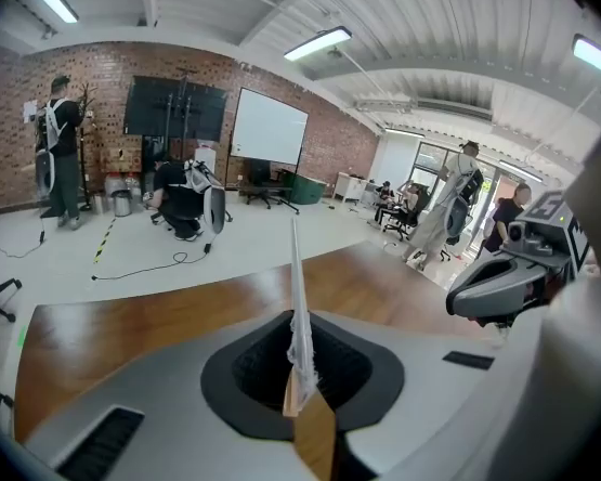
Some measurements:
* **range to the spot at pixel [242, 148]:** 1.9 m
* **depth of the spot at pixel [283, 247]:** 1.9 m
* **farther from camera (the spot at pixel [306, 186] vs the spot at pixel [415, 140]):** the spot at pixel [415, 140]
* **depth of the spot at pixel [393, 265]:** 0.5 m
